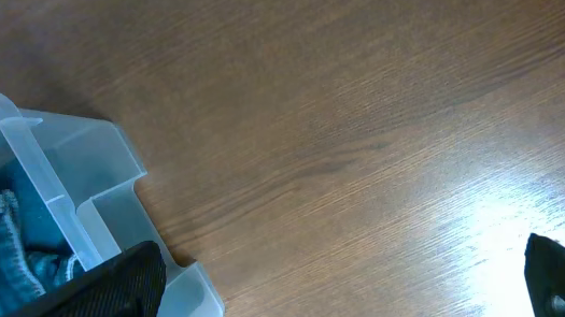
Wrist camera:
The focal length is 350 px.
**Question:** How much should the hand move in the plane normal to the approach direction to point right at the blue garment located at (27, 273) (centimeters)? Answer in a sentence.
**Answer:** It's 30.4 centimetres left and 20.1 centimetres down.

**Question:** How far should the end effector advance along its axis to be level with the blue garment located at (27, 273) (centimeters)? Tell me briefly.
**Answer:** About 18.3 centimetres along the axis.

